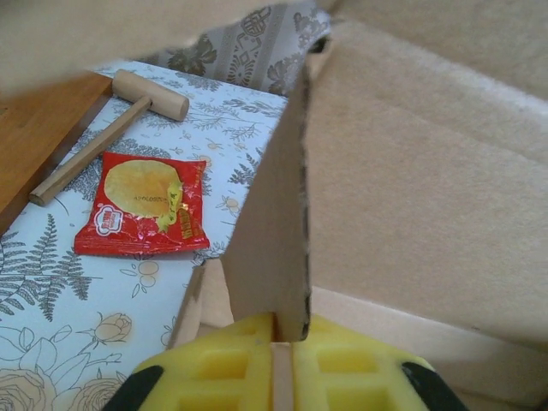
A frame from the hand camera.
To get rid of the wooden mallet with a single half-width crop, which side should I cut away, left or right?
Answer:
left
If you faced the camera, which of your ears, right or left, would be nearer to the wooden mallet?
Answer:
right
